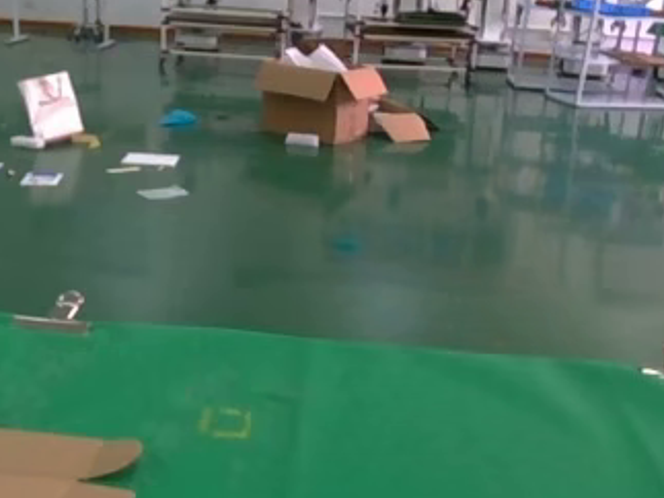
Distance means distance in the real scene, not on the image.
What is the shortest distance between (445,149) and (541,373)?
4.002 metres

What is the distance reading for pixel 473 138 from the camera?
4975 mm

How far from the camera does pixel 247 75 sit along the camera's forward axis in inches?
243.34

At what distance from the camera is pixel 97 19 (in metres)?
7.048

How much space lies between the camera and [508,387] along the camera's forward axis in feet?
2.373

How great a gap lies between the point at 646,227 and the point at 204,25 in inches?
158.89

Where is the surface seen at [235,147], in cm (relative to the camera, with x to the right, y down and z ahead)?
(-52.4, -55.4, 434.4)

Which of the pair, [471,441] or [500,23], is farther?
[500,23]

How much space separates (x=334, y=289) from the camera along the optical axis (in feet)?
9.246

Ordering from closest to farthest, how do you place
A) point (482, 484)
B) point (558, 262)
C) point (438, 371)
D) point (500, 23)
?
point (482, 484)
point (438, 371)
point (558, 262)
point (500, 23)

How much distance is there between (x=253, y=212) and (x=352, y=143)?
134.7 cm

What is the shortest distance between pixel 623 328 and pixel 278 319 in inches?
45.53

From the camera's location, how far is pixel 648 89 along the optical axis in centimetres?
667.0

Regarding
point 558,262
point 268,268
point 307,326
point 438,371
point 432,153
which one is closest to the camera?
point 438,371

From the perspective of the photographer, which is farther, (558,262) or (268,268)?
(558,262)

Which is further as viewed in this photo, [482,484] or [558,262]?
[558,262]

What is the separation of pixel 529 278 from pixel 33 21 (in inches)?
233.88

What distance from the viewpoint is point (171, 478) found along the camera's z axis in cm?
57.5

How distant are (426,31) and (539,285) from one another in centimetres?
380.2

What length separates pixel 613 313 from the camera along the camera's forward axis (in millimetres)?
2840

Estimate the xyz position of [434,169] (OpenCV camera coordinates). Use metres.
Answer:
(0.546, -0.425, 4.293)

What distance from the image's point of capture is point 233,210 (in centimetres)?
345.5

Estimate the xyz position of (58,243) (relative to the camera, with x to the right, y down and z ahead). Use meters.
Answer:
(-1.003, -0.020, 2.945)
